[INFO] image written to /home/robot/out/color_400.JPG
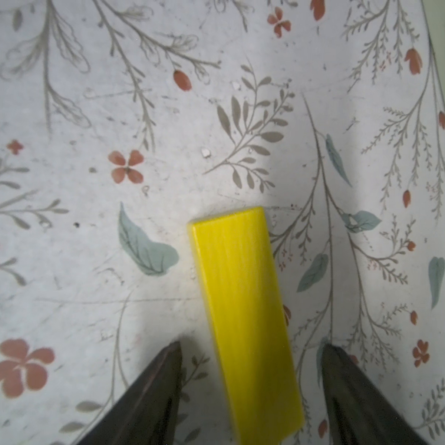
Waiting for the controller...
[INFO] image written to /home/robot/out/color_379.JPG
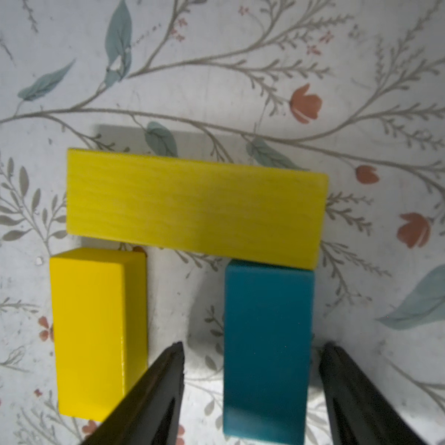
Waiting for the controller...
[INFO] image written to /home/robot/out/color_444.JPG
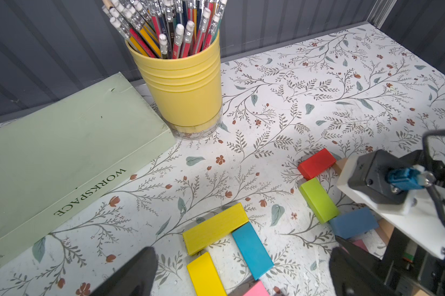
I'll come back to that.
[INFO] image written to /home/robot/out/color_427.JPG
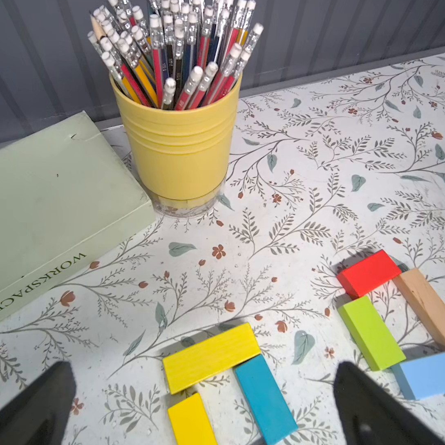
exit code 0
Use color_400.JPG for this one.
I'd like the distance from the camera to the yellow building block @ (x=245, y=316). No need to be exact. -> 4 in.
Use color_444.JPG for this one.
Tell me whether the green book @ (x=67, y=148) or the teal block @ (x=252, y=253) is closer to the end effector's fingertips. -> The teal block, it's closer.
